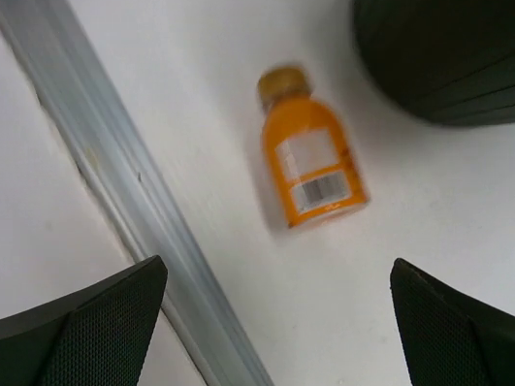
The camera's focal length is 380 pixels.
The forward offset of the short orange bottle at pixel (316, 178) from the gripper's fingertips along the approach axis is 10 cm.
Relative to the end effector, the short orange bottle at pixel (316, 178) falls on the right.
